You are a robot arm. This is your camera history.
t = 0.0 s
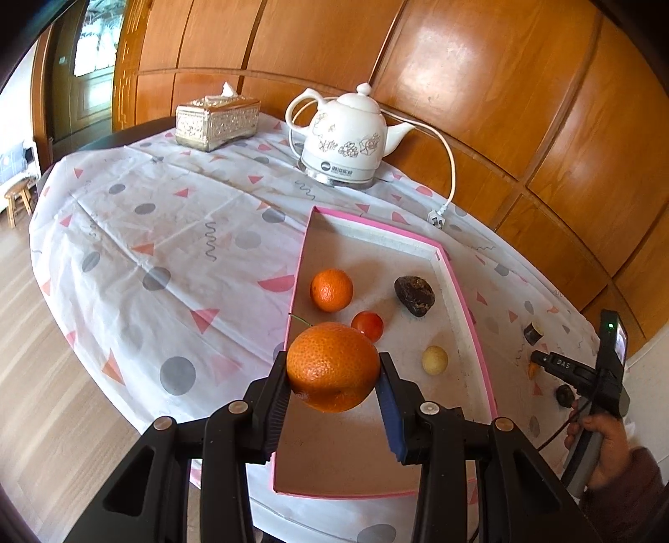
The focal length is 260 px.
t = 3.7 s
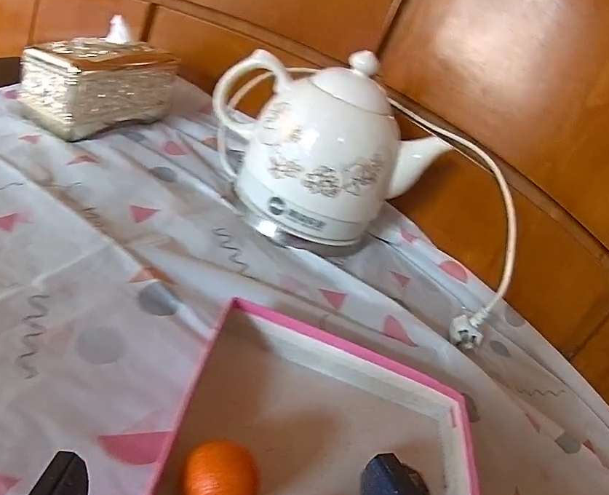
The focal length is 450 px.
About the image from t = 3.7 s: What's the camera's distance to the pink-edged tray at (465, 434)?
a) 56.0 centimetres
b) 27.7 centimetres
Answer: b) 27.7 centimetres
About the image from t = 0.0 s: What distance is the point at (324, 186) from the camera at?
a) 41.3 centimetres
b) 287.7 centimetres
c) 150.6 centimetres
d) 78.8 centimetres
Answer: a) 41.3 centimetres
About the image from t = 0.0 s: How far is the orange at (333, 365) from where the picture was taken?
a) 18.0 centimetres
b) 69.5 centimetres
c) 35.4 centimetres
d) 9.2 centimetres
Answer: d) 9.2 centimetres
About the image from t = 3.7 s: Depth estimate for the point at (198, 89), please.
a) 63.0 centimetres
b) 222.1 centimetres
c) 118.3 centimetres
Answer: a) 63.0 centimetres
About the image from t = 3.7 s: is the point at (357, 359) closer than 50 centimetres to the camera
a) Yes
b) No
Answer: a) Yes
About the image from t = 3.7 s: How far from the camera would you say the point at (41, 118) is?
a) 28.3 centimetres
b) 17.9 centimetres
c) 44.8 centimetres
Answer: c) 44.8 centimetres
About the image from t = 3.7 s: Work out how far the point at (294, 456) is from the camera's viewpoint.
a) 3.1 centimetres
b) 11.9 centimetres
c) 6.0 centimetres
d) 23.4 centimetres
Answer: d) 23.4 centimetres
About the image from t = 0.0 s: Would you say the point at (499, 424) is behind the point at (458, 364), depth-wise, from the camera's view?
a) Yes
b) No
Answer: b) No
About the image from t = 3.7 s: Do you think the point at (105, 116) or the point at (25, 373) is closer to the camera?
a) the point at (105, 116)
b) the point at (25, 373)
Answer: b) the point at (25, 373)
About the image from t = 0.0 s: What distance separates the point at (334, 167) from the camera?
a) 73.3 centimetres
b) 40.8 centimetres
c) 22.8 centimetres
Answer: b) 40.8 centimetres
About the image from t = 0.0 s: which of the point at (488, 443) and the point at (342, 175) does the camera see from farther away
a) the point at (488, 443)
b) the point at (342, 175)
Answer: b) the point at (342, 175)
